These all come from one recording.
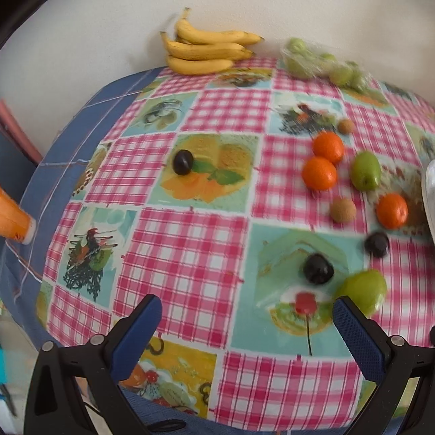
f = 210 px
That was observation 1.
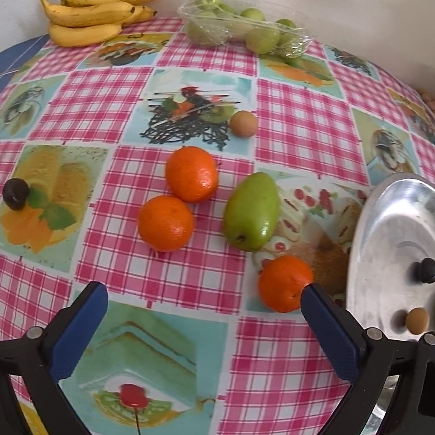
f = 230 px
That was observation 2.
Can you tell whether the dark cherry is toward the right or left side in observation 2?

Left

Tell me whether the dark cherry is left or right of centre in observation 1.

Right

